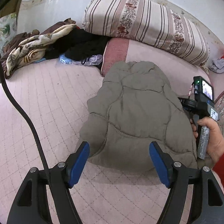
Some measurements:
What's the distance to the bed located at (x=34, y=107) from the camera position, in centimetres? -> About 26.5 cm.
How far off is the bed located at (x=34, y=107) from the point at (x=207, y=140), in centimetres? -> About 49.2 cm.
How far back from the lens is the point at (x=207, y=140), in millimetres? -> About 172 mm.
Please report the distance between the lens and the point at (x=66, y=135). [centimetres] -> About 23.4 cm.
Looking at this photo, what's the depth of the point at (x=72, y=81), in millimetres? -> About 386 mm.
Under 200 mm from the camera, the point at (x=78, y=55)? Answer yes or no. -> No.
